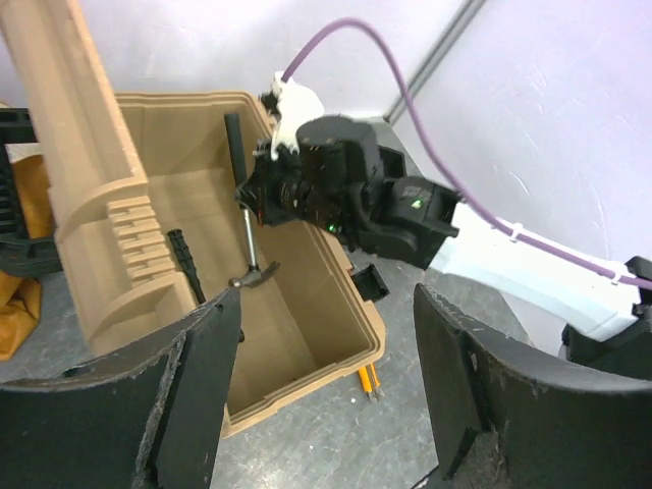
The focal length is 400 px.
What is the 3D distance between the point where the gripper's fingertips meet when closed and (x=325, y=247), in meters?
0.385

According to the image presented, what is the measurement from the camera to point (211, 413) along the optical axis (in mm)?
113

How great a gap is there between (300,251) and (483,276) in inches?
10.86

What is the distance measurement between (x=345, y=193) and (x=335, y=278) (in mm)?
180

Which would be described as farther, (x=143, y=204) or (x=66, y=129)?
(x=66, y=129)

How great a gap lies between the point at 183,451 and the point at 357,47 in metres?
0.852

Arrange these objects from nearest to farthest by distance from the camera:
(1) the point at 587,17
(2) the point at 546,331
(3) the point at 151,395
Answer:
(3) the point at 151,395, (1) the point at 587,17, (2) the point at 546,331

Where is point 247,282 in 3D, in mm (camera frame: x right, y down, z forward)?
(-126, 55, 592)

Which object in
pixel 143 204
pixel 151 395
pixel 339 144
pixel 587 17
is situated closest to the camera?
pixel 151 395

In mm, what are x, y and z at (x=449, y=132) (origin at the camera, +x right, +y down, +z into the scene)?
(285, -273, 964)

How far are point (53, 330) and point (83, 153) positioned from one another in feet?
1.313

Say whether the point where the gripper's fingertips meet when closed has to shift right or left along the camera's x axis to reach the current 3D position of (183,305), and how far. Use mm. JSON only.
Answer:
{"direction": "left", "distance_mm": 61}

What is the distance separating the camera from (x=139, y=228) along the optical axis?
18.9 cm

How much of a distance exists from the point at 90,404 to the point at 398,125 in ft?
3.585

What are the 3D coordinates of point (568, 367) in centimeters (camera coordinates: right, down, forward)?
(4.6, 2.4, 7.7)

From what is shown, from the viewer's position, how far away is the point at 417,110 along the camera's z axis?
102.2 centimetres

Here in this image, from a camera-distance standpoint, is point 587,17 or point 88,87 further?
point 587,17

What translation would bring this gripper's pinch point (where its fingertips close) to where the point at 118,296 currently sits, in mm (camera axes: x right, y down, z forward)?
(-96, 4, 33)

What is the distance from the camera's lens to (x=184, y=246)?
0.616 meters

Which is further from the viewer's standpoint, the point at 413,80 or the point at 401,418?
the point at 413,80

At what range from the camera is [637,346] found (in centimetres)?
34.2

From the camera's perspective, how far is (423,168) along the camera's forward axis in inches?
40.78

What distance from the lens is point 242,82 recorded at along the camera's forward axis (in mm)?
746

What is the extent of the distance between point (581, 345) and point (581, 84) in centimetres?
55.6

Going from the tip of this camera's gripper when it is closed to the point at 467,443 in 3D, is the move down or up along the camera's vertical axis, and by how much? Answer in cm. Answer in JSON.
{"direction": "down", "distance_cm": 2.7}

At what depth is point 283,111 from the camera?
0.409 m

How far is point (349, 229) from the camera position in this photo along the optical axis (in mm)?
395
